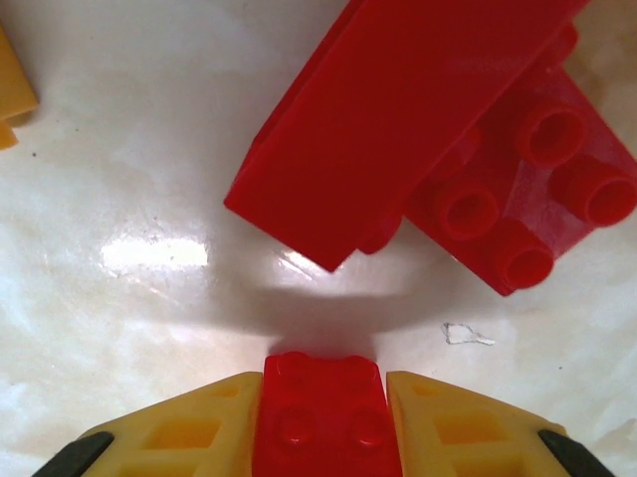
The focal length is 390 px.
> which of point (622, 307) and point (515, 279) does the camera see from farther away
My answer is point (622, 307).
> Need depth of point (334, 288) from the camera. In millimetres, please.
It's about 98 millimeters away.
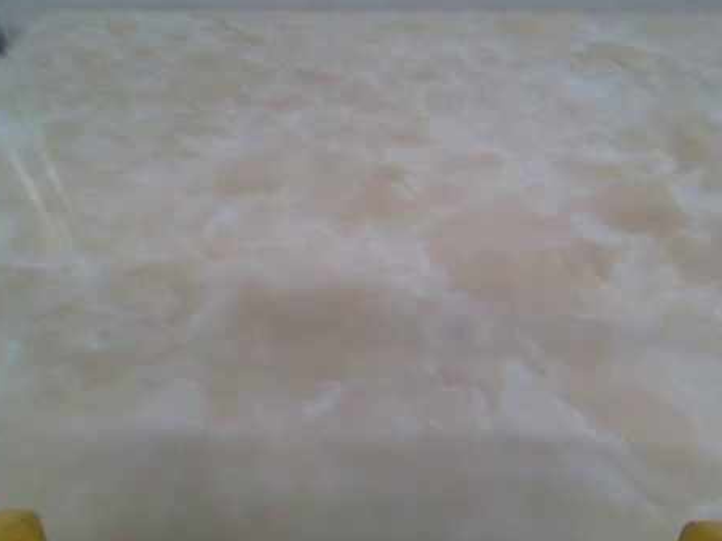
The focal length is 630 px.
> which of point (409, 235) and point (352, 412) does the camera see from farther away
My answer is point (409, 235).
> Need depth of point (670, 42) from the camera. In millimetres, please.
It's about 382 millimeters away.
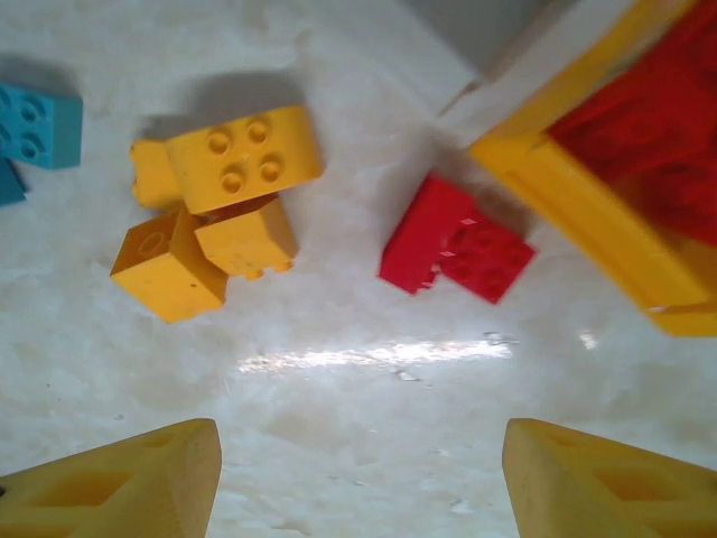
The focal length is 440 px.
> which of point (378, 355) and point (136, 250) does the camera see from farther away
My answer is point (378, 355).
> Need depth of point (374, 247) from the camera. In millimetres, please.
It's about 217 millimeters away.
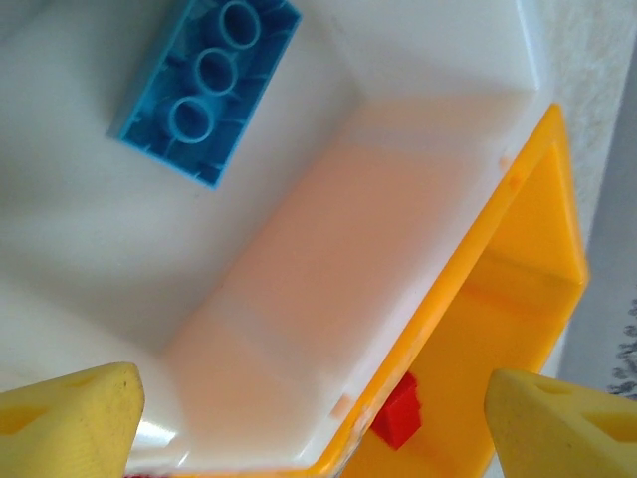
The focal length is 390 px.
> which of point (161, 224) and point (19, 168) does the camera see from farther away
My answer is point (161, 224).
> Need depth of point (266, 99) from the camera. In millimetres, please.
It's about 151 millimeters away.
